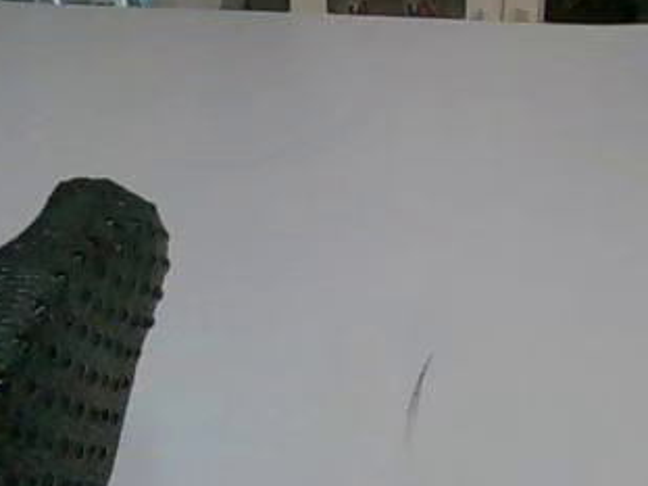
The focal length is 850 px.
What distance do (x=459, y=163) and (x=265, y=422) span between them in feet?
0.64

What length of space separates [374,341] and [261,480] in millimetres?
67

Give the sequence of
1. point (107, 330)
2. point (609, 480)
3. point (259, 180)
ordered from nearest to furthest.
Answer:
point (107, 330)
point (609, 480)
point (259, 180)

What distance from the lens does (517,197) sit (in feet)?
1.22

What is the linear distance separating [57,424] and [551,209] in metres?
0.31

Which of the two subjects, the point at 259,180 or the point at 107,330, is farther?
the point at 259,180

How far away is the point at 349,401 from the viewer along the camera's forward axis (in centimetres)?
25.7

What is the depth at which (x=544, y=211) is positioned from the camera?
35.7 centimetres

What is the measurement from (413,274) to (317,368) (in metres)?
0.06

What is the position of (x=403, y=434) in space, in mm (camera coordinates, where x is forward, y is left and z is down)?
(243, -22, 53)

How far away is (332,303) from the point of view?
30.4cm

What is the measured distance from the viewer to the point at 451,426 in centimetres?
24.5

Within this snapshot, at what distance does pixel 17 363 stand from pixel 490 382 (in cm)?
20.6

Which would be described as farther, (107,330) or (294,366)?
(294,366)

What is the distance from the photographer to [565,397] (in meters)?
0.25

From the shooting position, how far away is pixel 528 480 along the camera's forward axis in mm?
225

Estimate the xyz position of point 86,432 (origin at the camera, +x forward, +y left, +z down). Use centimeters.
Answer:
(8.3, 2.2, 1.8)

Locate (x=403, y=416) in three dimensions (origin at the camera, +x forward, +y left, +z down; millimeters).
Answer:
(250, -23, 50)

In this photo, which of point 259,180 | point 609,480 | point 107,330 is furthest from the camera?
point 259,180

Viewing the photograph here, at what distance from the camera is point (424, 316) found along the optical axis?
0.29 meters

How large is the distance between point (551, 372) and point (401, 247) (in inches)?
3.61

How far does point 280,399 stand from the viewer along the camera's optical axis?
0.26m
